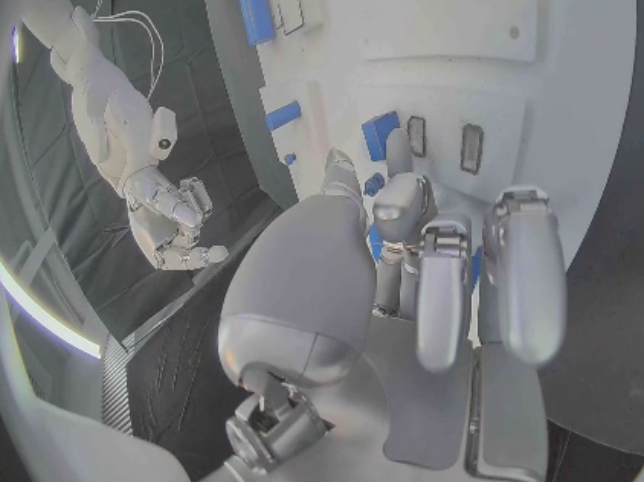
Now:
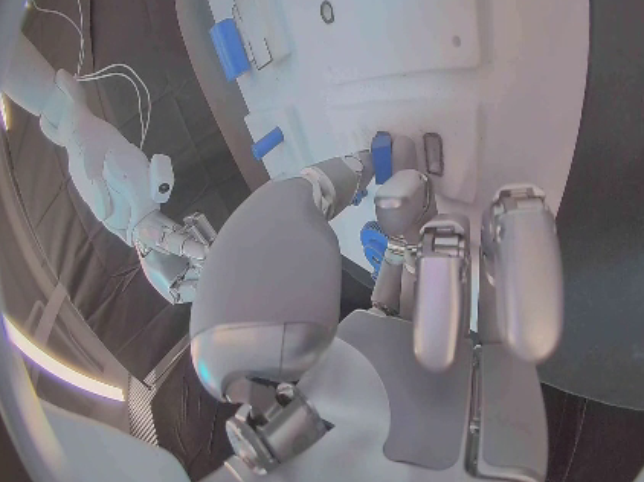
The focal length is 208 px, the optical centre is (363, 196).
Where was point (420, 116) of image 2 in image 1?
[462, 105]
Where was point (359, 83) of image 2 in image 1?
[397, 62]
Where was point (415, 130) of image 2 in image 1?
[456, 120]
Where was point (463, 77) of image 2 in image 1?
[513, 72]
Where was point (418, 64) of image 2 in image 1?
[470, 49]
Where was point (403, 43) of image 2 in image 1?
[457, 24]
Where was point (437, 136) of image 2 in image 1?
[478, 129]
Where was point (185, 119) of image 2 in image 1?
[196, 87]
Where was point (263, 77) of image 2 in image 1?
[287, 46]
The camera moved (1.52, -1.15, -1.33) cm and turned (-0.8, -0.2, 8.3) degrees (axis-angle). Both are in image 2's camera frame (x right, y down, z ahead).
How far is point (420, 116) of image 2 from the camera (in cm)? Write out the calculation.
In image 1: (462, 105)
Lens distortion: too large to triangulate
Depth ≈ 11.4 cm
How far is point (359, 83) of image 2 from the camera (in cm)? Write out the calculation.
In image 1: (397, 62)
Lens distortion: too large to triangulate
Depth ≈ 13.6 cm
